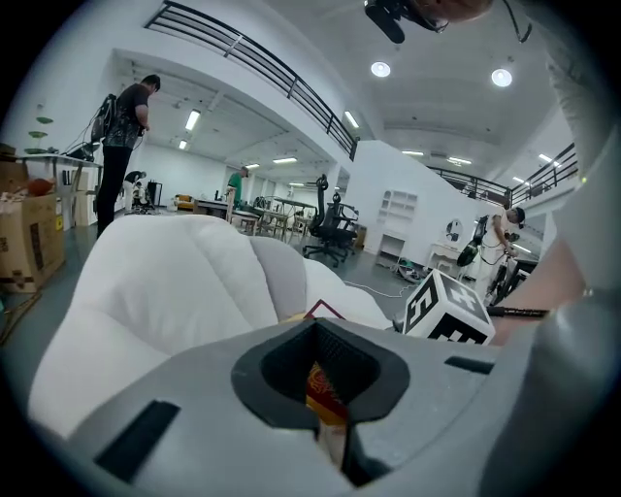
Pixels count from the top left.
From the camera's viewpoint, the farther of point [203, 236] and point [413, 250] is point [413, 250].
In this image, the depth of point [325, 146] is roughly 3.45 metres.
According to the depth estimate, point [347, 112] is 5.01 metres from the camera.
